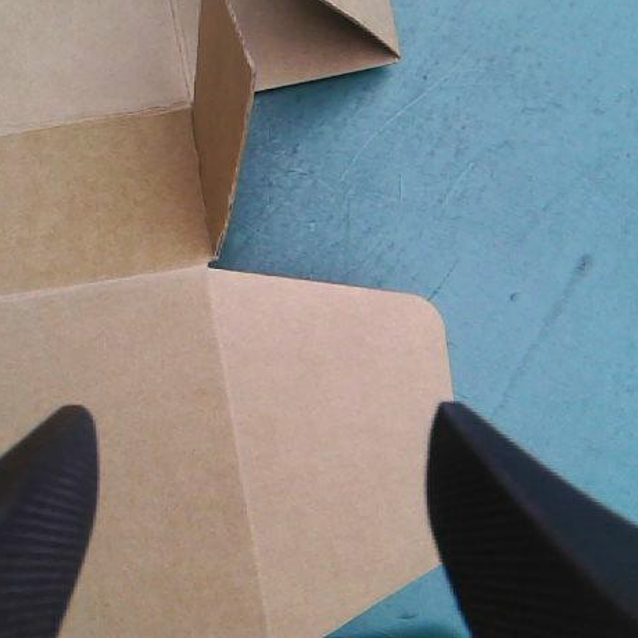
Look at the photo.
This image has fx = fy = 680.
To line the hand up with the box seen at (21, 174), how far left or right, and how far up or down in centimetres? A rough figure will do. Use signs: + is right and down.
(-11, 0)
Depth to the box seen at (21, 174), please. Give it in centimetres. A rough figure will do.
33
